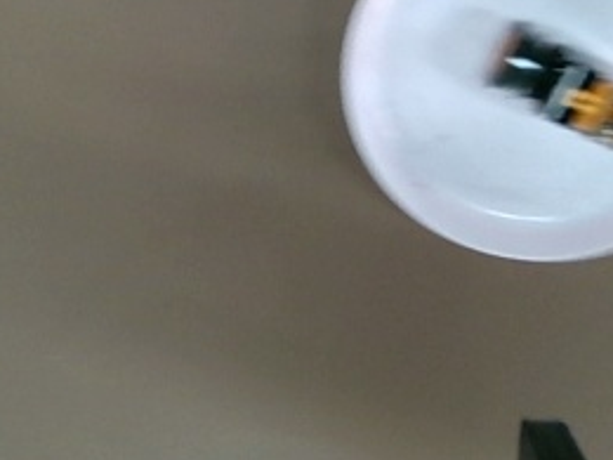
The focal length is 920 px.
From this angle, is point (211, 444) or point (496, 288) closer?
point (496, 288)

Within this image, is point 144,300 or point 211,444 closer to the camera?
point 144,300

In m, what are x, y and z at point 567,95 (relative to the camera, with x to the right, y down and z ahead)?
(0.117, -0.060, 0.403)

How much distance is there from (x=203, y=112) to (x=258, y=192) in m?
0.05

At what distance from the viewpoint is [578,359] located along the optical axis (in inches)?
19.47

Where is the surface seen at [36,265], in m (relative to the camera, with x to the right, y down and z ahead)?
(-0.153, 0.019, 0.524)

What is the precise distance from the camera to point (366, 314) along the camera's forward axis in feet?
1.65

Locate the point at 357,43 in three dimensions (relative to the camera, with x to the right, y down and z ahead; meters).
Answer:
(0.024, -0.087, 0.420)

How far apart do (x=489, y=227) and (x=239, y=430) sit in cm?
19.9

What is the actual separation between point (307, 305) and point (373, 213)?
6.8 centimetres

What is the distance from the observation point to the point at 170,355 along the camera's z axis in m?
0.54

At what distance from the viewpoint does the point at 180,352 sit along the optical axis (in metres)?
0.54

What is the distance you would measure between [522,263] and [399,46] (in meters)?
0.13

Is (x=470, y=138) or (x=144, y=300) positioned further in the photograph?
(x=144, y=300)

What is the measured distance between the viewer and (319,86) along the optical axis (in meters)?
0.45

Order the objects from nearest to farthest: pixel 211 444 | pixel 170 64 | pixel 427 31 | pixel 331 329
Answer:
pixel 427 31, pixel 170 64, pixel 331 329, pixel 211 444

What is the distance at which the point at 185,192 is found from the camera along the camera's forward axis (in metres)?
0.49

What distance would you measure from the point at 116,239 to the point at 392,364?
16.6 centimetres

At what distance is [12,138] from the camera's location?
490 millimetres

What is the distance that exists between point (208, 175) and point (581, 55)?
0.648 feet

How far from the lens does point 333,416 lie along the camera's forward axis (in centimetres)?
53.6

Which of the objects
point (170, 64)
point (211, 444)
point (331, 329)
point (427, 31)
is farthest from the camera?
point (211, 444)

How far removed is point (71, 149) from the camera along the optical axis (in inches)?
19.20
